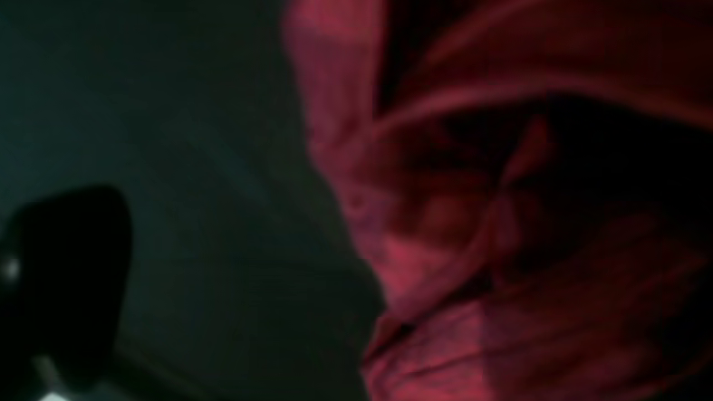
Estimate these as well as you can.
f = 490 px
The picture puts pixel (212, 389) at a depth of 13.8 in.
In the real scene, pixel (261, 237) and pixel (331, 277) are separated by 1.4 in, point to point.
The estimated depth of pixel (269, 213) from the camera is 8.0 in.
Out of pixel (164, 371) and pixel (261, 237), closest to the camera is pixel (261, 237).
The real-world distance between pixel (309, 278) and pixel (164, 371) is approximately 7.8 in.
As the crow flies, pixel (212, 389) to pixel (197, 337) is 2.8 in.
